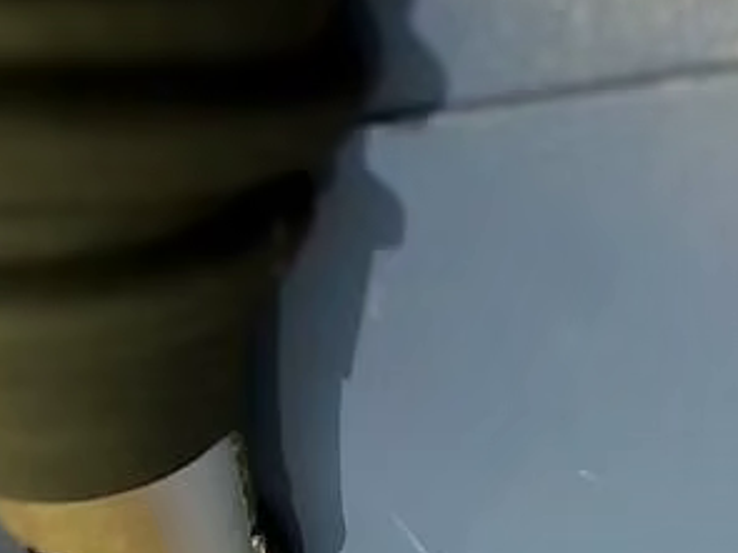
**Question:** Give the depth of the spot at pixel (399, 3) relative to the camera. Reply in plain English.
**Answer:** The spot at pixel (399, 3) has a depth from the camera of 6.6 centimeters.

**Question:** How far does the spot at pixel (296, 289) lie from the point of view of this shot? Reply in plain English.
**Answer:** From the lens, the spot at pixel (296, 289) is about 8.7 centimeters away.

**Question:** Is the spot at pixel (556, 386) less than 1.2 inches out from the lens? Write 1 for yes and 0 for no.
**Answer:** 0

